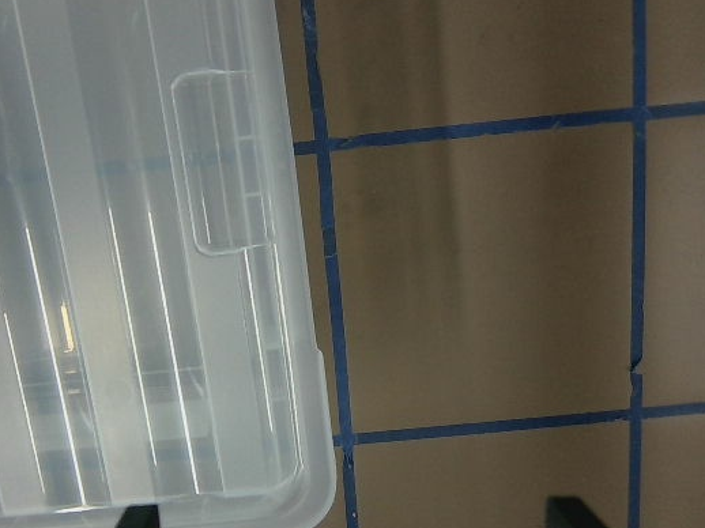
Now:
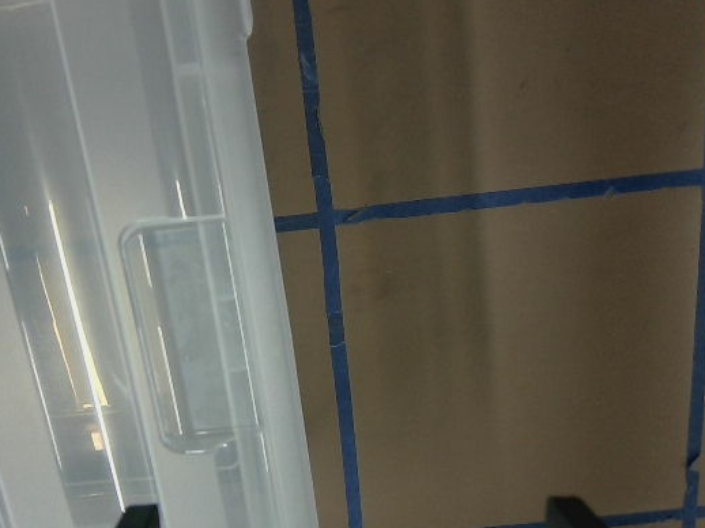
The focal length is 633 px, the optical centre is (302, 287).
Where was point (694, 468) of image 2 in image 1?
[638, 372]
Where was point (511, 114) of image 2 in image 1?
[473, 60]
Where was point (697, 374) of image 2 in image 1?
[636, 287]
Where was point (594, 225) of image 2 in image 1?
[544, 154]
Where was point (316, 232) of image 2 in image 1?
[314, 156]
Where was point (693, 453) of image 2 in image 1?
[636, 358]
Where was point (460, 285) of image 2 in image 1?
[434, 204]
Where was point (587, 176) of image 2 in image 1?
[537, 112]
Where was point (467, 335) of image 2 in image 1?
[440, 248]
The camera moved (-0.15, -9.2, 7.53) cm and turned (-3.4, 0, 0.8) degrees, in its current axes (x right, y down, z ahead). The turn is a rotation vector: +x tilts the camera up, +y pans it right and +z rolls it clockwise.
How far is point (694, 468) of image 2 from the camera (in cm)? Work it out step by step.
In image 1: (638, 372)
Lens distortion: small
With the camera's turn undone = (638, 372) rotated by (3.4, 0, -0.8) degrees = (637, 329)
Parallax in y = 329 − 468 = -139 px
Pixels from centre = 329 − 287 = 42 px
Depth = (focal length × move down − pixels from centre × move ahead) / parallax = (633 × (-9.2) − 42 × 7.53) / (-139) = (-5823.6 − 316.26) / (-139) = -6139.86 / (-139) = 44.2 cm
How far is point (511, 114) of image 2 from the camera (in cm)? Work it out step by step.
In image 1: (473, 60)
Lens distortion: small
With the camera's turn undone = (473, 60) rotated by (3.4, 0, -0.8) degrees = (474, 14)
Parallax in y = 14 − 114 = -100 px
Pixels from centre = 14 − 287 = -273 px
Depth = (focal length × move down − pixels from centre × move ahead) / parallax = (633 × (-9.2) − (-273) × 7.53) / (-100) = (-5823.6 − (-2055.69)) / (-100) = -3767.91 / (-100) = 37.7 cm
